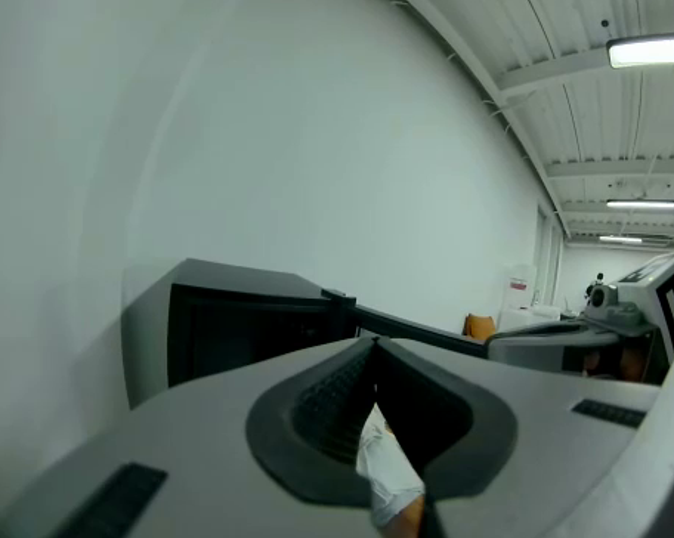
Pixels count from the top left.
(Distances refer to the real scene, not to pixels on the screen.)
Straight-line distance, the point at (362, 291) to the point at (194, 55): 114.3 centimetres.
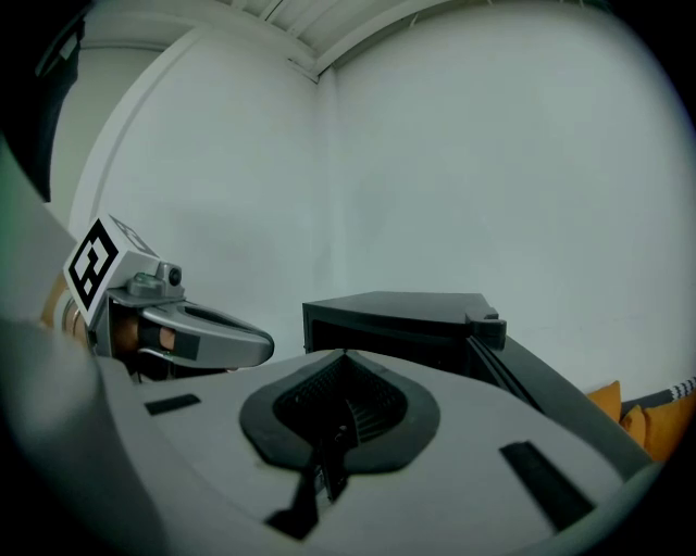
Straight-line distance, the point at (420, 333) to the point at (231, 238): 68.1 centimetres.
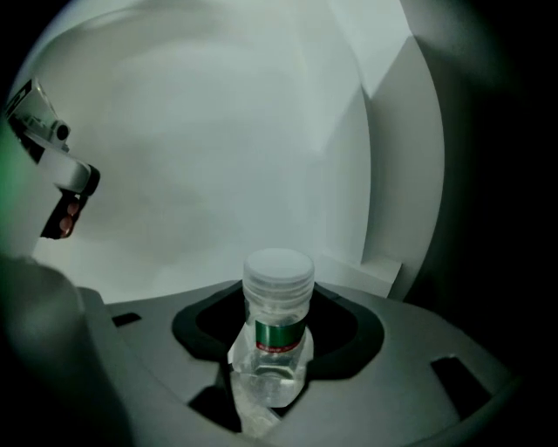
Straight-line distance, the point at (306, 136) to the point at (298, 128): 3.4 centimetres.
